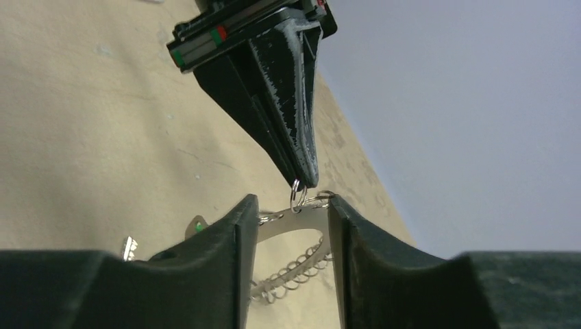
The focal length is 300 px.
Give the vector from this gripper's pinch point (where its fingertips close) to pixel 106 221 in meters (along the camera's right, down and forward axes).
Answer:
(-0.135, 0.022, 0.064)

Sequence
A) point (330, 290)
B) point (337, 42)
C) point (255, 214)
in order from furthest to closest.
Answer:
point (337, 42), point (330, 290), point (255, 214)

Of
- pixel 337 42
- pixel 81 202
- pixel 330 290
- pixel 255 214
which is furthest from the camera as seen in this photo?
pixel 337 42

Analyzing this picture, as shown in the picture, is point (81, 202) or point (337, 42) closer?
point (81, 202)

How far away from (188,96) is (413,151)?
50.6 centimetres

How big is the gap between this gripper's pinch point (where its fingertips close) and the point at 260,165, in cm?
23.2

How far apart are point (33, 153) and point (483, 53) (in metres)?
0.703

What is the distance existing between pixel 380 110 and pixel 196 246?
2.231ft

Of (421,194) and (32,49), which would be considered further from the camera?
(421,194)

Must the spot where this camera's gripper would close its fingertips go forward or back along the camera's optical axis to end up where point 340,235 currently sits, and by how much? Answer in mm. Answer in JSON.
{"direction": "back", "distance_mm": 29}

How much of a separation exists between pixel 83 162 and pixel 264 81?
17.0 cm

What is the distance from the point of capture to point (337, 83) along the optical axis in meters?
0.756

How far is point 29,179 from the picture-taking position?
192 millimetres

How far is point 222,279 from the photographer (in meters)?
0.088

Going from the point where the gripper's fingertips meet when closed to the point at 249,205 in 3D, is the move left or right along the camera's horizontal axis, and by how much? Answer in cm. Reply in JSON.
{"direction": "left", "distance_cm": 1.9}

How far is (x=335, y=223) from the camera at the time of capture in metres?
0.131

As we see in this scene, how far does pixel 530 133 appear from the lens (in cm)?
54.5

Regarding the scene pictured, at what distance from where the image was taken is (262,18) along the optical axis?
130 millimetres

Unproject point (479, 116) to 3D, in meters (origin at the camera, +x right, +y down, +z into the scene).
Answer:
(0.368, -0.106, 0.590)

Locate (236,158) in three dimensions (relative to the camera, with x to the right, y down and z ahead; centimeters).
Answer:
(-7.0, -1.3, 35.0)

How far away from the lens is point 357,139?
693mm

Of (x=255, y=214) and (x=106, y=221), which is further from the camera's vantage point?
(x=106, y=221)

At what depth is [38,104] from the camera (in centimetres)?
21.8

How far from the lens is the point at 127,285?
0.045 metres

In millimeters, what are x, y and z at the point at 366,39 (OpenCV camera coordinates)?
(171, -313, 714)

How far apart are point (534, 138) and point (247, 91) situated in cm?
61.0

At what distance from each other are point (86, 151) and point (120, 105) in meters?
0.062
